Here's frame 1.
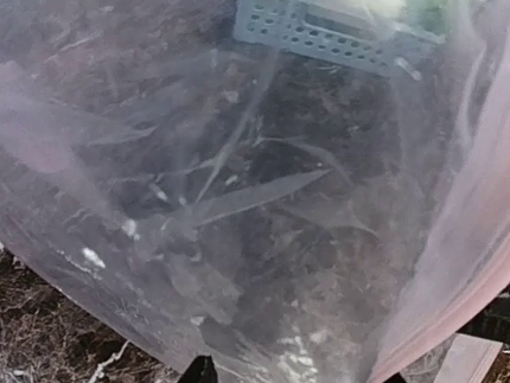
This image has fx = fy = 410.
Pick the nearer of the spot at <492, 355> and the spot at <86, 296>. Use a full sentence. Of the two, the spot at <492, 355> and the spot at <86, 296>, the one nearest the camera is the spot at <86, 296>.
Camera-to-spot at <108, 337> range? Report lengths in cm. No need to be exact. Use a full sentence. The range from the camera to the spot at <108, 337> is 26cm.
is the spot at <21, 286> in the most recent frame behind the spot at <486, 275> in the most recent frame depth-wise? Yes
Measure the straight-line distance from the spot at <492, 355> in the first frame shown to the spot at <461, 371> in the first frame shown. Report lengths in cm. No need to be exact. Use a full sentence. From the spot at <492, 355> in the first frame shown to the spot at <461, 371> in the first frame shown it is 4cm.
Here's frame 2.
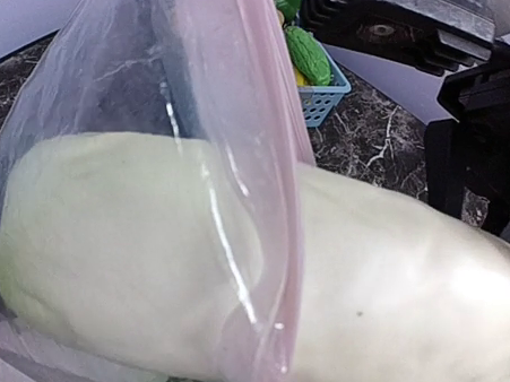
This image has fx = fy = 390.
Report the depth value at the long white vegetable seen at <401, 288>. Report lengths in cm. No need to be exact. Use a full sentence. The z-distance from the camera to the long white vegetable seen at <401, 288> is 8cm.
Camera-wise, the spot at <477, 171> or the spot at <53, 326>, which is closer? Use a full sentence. Out of the spot at <477, 171> and the spot at <53, 326>, closest to the camera is the spot at <53, 326>.
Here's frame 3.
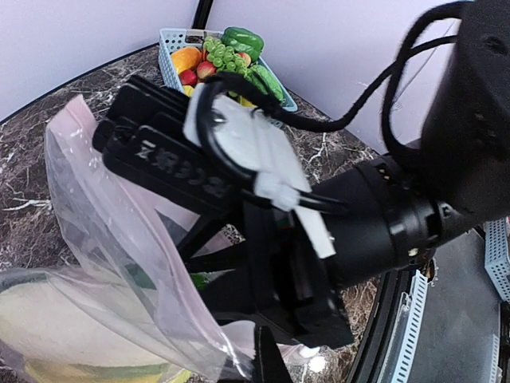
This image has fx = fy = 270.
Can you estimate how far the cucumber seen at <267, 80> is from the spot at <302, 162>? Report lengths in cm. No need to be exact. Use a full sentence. In the real scene, the spot at <302, 162> and the cucumber seen at <267, 80> are separated by 17cm, point to point.
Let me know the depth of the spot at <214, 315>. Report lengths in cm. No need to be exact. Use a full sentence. From where the picture was taken, the spot at <214, 315> is about 11cm away.
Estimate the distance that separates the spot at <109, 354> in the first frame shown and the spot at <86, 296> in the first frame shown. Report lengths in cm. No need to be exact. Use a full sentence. A string stretched from the spot at <109, 354> in the first frame shown to the spot at <86, 296> in the first frame shown would measure 4cm.
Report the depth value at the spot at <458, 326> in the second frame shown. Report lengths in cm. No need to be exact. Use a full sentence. The camera is separated from the spot at <458, 326> in the second frame shown by 8cm.
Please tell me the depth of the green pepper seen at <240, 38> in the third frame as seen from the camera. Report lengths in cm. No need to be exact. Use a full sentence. The camera is separated from the green pepper seen at <240, 38> in the third frame by 50cm.
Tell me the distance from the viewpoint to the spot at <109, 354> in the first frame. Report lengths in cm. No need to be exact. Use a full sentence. The distance between the lens and the spot at <109, 354> in the first frame is 25cm.
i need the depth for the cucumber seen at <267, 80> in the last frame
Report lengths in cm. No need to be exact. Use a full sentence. Looking through the camera, the cucumber seen at <267, 80> in the last frame is about 48cm away.
